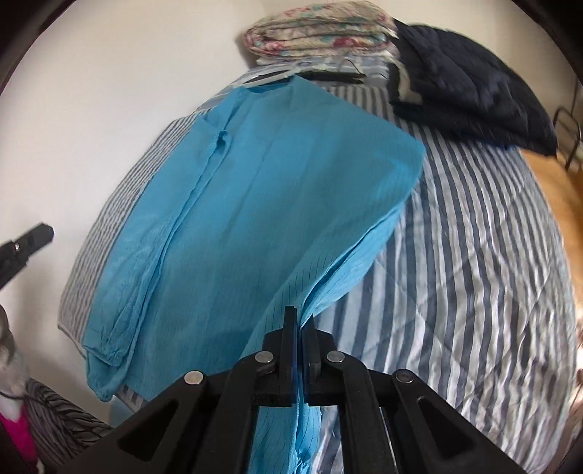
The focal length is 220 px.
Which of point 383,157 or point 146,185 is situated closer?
point 383,157

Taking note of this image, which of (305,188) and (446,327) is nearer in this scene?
(446,327)

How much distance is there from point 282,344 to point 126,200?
508 millimetres

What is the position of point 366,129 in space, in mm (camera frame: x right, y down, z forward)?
(103, -177, 284)

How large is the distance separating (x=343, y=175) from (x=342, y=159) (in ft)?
0.113

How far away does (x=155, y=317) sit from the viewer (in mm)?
220

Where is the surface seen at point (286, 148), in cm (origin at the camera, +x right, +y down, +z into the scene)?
(-1.3, -15.0, 30.7)

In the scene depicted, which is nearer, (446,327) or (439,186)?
(446,327)

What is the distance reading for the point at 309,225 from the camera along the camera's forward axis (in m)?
0.226

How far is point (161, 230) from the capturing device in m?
0.279

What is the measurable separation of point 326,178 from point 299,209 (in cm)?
5.3

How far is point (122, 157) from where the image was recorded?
1.422 feet

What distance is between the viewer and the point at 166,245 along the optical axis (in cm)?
26.9

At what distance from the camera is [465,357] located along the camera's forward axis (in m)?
0.143

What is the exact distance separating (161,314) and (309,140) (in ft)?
1.018

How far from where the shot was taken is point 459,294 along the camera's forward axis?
0.169 m

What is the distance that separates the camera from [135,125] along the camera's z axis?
0.445 meters

